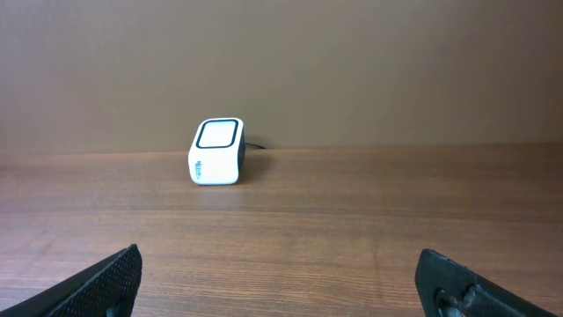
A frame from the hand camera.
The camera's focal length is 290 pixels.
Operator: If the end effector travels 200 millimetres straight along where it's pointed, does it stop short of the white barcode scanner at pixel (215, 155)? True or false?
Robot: true
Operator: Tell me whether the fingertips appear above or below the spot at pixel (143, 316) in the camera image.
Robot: The fingertips appear above the spot at pixel (143, 316) in the camera image.
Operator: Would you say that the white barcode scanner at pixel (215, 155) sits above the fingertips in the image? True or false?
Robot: True.
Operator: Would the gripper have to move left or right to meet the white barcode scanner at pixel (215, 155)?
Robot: Looks like left.
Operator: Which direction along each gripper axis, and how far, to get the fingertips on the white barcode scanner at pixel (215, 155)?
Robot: It's 112 millimetres to the left, 131 millimetres down and 379 millimetres forward in the gripper's frame.
